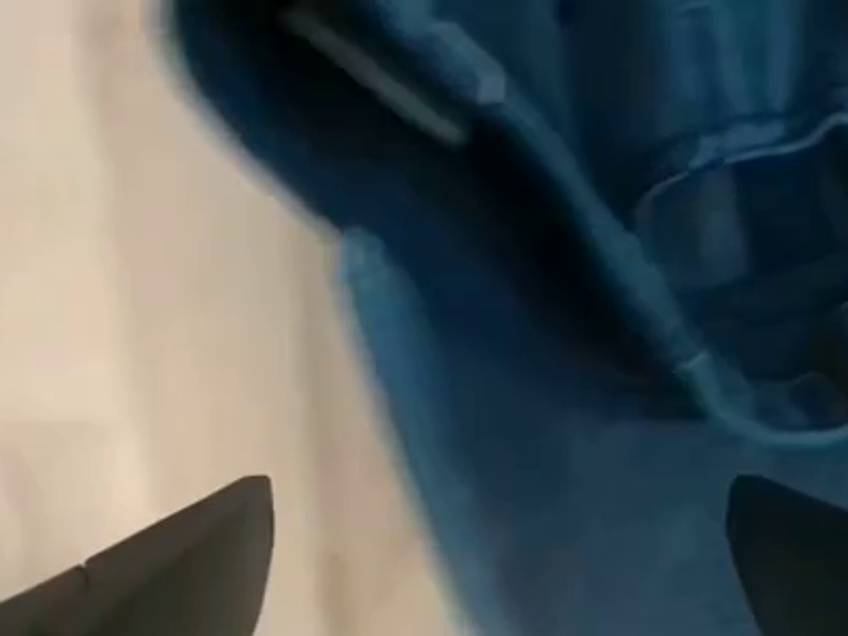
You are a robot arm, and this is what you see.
How far is the fingertip position from the denim near (725, 319), in mm?
64mm
